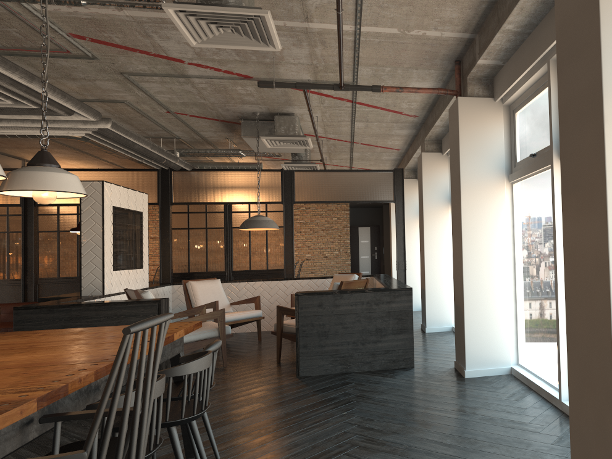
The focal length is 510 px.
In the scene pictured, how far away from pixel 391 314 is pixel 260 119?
145 inches

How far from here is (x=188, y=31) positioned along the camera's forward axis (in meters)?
3.84

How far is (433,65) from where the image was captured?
513cm

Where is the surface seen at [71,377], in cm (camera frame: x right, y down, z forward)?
(-80, 54, 220)

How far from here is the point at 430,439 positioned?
318 cm

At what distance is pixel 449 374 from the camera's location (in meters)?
4.80

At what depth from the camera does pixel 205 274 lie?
10.7m

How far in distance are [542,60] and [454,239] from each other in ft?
6.48

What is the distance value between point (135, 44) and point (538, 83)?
354cm

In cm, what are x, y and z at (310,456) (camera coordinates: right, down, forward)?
(4, 136, 319)

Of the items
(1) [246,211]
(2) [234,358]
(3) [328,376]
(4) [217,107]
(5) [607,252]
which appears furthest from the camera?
(1) [246,211]

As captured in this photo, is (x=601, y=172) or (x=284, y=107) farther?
(x=284, y=107)

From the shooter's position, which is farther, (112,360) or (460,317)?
(460,317)

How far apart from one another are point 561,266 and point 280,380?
2962 millimetres

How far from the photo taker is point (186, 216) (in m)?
10.8

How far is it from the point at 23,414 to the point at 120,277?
5.45m

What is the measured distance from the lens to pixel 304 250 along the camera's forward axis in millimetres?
14356

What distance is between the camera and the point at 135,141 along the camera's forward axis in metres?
7.44

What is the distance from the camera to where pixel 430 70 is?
208 inches

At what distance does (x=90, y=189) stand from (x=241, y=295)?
2.91 meters

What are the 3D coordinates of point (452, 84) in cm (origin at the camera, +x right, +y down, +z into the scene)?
(155, -160, 545)

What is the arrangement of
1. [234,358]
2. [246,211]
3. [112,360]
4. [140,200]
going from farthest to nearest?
[246,211] > [140,200] > [234,358] > [112,360]

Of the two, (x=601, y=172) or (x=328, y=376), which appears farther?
(x=328, y=376)
